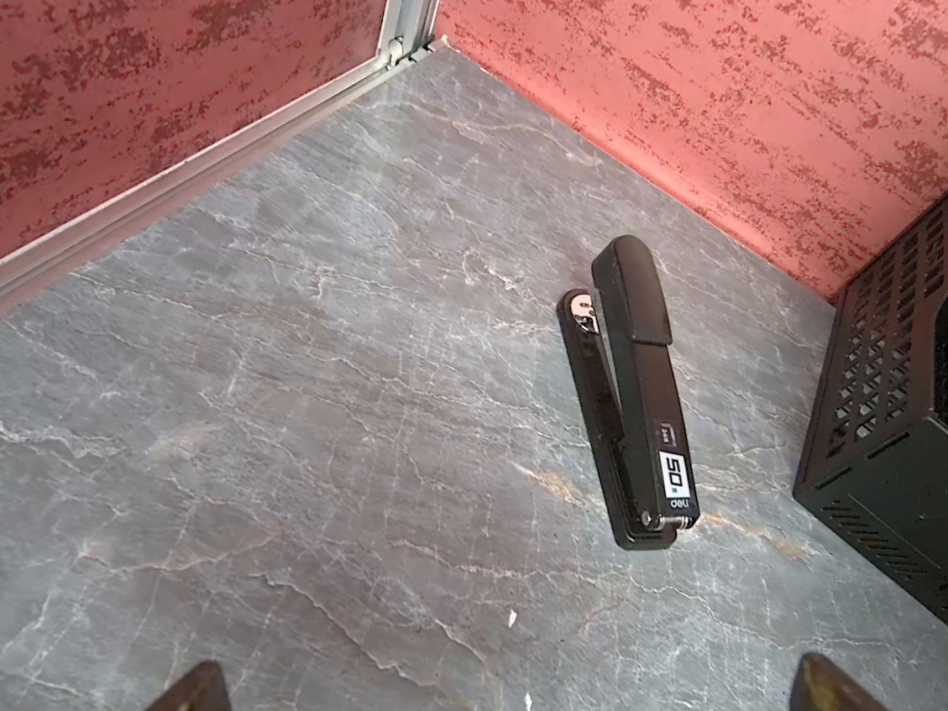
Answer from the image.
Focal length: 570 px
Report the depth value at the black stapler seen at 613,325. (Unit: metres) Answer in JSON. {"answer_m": 0.291}
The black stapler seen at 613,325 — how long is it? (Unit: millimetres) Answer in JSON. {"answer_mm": 145}
